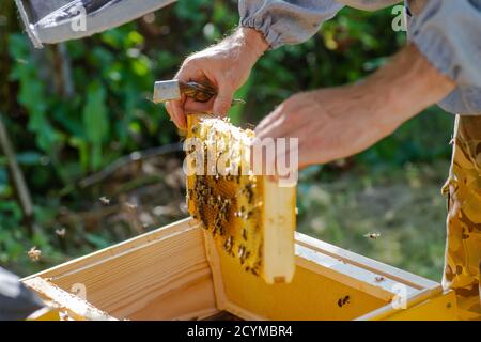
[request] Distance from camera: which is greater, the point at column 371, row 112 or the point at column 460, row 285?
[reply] the point at column 460, row 285
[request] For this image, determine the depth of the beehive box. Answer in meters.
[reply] approximately 1.52 m
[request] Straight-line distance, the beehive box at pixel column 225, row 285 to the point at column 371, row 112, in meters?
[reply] approximately 0.49 m
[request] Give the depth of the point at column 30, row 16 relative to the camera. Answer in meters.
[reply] approximately 1.50 m
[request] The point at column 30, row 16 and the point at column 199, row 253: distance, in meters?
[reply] approximately 0.38 m
